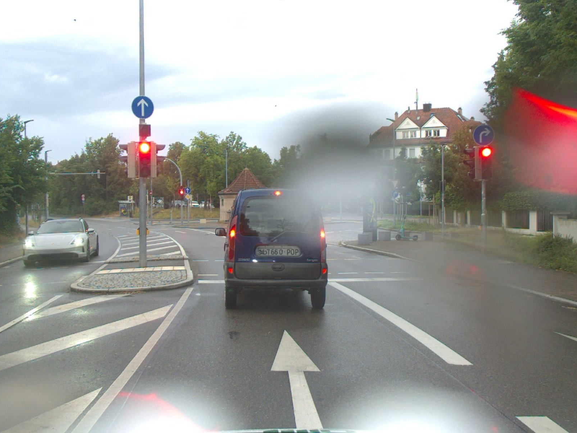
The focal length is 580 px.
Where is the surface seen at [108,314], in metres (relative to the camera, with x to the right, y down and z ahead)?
(-2.74, 1.42, 8.81)

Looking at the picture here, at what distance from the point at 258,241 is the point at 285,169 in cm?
7132

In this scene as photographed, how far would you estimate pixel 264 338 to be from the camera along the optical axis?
8584 mm

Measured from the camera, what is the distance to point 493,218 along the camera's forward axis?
43621 mm

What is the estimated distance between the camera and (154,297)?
10.5 meters

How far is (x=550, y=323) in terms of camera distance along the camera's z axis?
8257mm

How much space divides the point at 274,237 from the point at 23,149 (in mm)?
36364

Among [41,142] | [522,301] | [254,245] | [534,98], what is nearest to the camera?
[254,245]

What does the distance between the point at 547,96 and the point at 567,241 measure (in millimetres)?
4072

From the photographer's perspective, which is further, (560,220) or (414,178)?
(414,178)

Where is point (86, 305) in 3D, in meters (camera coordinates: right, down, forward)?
(-3.41, 1.43, 9.77)

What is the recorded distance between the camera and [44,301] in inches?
414

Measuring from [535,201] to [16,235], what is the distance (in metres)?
35.7

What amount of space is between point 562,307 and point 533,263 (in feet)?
20.5

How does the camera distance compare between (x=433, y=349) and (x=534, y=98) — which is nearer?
(x=433, y=349)

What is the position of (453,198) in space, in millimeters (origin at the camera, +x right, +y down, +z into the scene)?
(14071, -1484, 49905)

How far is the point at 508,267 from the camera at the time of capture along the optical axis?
15.1 meters

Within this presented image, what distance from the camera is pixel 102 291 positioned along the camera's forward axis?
36.0ft

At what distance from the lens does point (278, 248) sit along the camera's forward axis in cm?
875

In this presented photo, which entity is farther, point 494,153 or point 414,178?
point 414,178

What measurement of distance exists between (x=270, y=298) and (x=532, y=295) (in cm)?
495

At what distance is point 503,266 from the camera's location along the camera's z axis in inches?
597

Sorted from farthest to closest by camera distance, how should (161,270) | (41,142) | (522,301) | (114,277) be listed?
(41,142)
(161,270)
(114,277)
(522,301)
